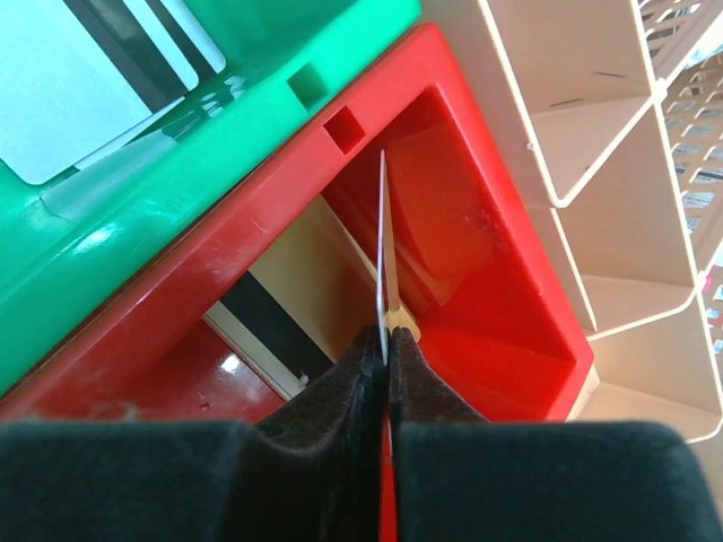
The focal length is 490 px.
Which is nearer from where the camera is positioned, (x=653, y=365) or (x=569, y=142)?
(x=569, y=142)

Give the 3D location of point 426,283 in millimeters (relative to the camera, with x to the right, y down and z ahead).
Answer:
(24, 5, 178)

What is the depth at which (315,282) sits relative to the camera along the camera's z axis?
178mm

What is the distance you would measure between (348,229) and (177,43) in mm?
79

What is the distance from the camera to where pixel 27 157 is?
0.128 m

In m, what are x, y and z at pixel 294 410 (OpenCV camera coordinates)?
(-0.011, 0.024, 0.085)

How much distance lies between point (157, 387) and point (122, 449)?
0.132 metres

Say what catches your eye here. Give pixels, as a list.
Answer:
- thin credit card (382,243)

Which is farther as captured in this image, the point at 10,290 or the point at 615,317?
the point at 615,317

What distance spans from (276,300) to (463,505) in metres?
0.143

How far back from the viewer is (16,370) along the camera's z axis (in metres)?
0.070

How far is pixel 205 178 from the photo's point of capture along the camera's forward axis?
0.081 meters

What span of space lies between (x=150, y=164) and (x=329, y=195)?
9.7 centimetres

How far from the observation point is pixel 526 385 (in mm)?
156

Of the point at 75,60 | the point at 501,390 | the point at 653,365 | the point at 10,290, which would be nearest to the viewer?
the point at 10,290

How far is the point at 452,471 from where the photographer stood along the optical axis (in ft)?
0.101

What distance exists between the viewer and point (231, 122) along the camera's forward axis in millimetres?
83

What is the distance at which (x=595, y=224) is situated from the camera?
7.53 inches
